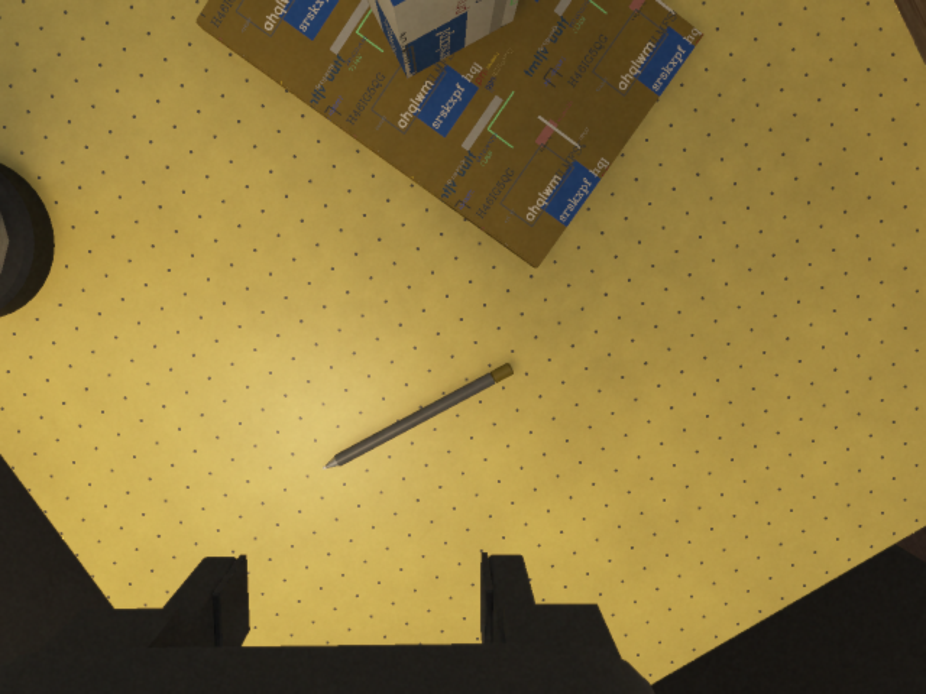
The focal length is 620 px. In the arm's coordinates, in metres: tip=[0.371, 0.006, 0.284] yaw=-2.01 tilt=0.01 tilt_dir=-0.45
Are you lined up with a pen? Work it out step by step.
Pen: pixel (420, 415)
Spot straight below the gripper: (408, 419)
Gap right in the image ≈ 0.007 m
Gap up in the image ≈ 0.002 m
Image right, in the arm's axes = (cos(yaw), sin(yaw)) = (cos(-2.01), sin(-2.01)) = (-0.425, -0.905)
Image up, in the arm's axes = (-sin(yaw), cos(yaw)) = (0.905, -0.425)
Move = gap right × image right + gap up × image up = 0.007 × (-0.425, -0.905) + 0.002 × (0.905, -0.425) = (-0.001, -0.007) m
New position = tip + move = (0.371, 0.006) + (-0.001, -0.007) = (0.370, -0.001) m
Length of the move = √((-0.001)² + (-0.007)²) = 0.007 m
Lined up (within 0.02 m)? 0.007 < 0.02, so yes
